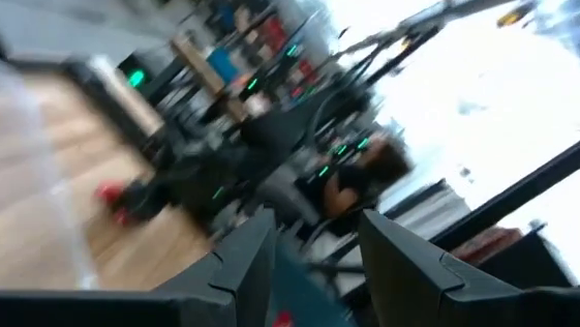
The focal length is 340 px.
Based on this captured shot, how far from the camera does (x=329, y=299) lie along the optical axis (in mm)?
672

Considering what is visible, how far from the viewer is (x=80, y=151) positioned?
526 millimetres

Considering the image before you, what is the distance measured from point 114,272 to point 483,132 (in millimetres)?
4245

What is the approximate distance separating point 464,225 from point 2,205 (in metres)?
0.75

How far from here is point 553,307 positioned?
0.04m

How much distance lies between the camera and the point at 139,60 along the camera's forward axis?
6.638ft

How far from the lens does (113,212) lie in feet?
1.64

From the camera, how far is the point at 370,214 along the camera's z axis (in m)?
0.10

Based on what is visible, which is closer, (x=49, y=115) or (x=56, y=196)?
(x=56, y=196)

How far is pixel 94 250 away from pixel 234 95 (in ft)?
4.63

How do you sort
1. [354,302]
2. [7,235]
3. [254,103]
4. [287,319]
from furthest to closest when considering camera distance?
[254,103], [354,302], [287,319], [7,235]

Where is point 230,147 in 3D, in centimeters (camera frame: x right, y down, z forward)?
(-7.9, -2.1, 44.4)

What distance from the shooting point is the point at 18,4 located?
2.25 m

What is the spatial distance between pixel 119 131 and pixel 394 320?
680 mm

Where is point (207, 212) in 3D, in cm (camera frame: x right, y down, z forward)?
(-16.9, 10.0, 68.3)

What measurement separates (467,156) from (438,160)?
318 millimetres

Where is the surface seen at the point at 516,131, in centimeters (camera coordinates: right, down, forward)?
(232.9, -32.4, 341.4)

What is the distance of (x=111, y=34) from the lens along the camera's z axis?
3.21 meters

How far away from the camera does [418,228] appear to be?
142.17 inches

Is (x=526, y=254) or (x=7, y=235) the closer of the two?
(x=7, y=235)

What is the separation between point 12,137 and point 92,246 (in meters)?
0.18

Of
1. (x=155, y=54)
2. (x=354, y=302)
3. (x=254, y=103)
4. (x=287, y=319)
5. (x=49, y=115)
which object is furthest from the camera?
(x=155, y=54)

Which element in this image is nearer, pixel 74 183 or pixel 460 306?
pixel 460 306
